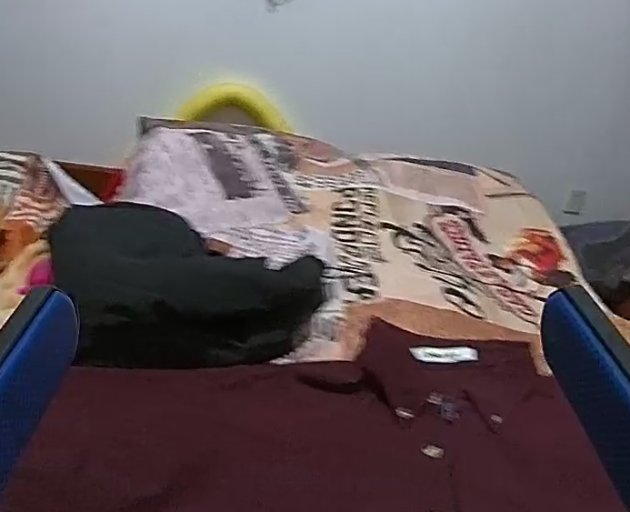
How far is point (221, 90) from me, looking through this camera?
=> 1.620 meters.
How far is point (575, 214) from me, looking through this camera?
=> 1.963 meters.
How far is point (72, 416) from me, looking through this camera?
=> 0.418 meters.
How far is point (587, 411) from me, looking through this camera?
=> 0.097 meters.
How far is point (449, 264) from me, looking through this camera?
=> 0.833 meters.
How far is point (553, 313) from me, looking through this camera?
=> 0.111 meters.
